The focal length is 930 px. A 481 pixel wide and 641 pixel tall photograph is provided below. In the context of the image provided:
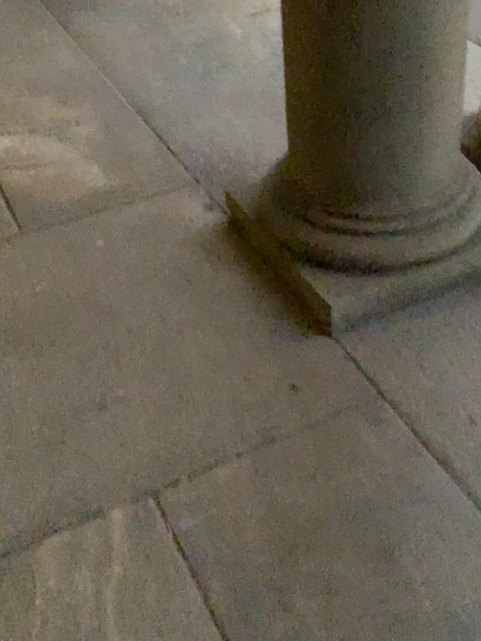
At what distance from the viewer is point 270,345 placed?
6.90ft

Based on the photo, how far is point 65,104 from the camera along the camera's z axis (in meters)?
3.11

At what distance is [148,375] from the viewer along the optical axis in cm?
205

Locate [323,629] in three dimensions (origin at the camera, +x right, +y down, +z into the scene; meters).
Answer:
(0.14, 0.50, 1.56)

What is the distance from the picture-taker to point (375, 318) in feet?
7.01

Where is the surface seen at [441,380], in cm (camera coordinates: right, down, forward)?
(43, 13, 198)

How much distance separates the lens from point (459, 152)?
2273 mm

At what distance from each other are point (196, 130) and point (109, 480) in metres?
1.40

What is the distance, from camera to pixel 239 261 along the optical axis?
2347mm

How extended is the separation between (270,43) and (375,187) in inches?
58.8

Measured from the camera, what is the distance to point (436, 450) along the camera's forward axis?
1828 millimetres

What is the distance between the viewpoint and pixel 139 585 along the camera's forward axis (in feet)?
5.42

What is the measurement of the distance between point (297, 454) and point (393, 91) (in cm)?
78

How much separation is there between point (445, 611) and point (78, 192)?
1.60 m

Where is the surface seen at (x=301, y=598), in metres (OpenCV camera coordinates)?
(0.10, 0.46, 1.60)

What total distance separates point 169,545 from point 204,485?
5.6 inches

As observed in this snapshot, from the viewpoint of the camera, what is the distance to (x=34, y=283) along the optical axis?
233 cm
